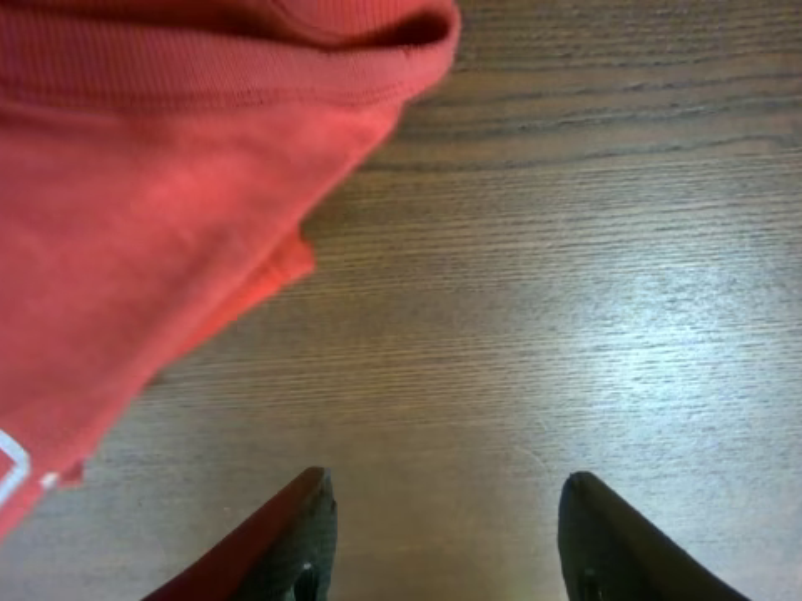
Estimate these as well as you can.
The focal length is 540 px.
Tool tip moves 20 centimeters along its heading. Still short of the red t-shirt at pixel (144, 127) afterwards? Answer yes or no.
No
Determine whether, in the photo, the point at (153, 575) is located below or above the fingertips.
Below
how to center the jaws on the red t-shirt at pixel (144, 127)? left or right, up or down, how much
8.8 centimeters left and 5.1 centimeters up
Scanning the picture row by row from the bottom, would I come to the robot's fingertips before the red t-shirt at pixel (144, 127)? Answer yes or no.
Yes
